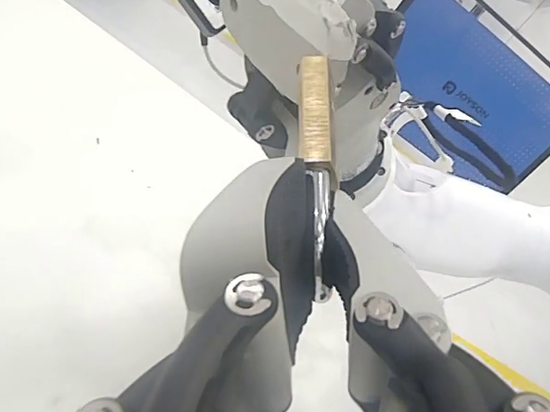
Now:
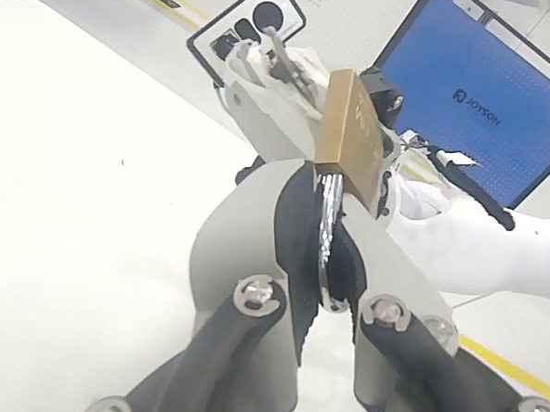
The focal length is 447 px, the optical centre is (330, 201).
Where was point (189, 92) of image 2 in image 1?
[175, 71]
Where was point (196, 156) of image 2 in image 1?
[181, 136]
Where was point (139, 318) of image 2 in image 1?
[115, 308]
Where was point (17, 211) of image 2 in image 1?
out of view
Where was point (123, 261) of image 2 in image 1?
[99, 245]
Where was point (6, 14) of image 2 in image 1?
out of view
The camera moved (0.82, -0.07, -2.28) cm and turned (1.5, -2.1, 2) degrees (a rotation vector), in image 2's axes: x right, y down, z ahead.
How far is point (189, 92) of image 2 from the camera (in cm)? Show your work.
Same point in image 1: (175, 71)
Lens distortion: small
Corrected for the turn = (175, 71) rotated by (-1.5, 2.1, -2) degrees = (190, 90)
Parallax in y = 90 − 92 = -2 px, too small to triangulate
Depth ≈ 223.9 cm
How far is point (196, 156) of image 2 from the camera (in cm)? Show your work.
Same point in image 1: (181, 136)
Lens distortion: small
Corrected for the turn = (181, 136) rotated by (-1.5, 2.1, -2) degrees = (198, 153)
Parallax in y = 153 − 156 = -3 px, too small to triangulate
Depth ≈ 57.1 cm
